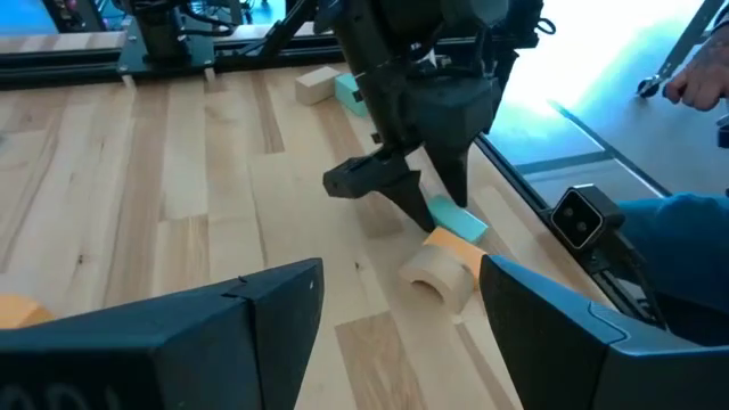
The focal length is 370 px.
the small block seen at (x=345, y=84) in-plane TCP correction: Left by 0.04 m and up by 0.04 m
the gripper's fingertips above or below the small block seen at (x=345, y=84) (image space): Below
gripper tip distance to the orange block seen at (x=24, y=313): 0.28 m
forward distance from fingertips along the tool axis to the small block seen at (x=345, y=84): 0.43 m
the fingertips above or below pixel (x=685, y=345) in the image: Above
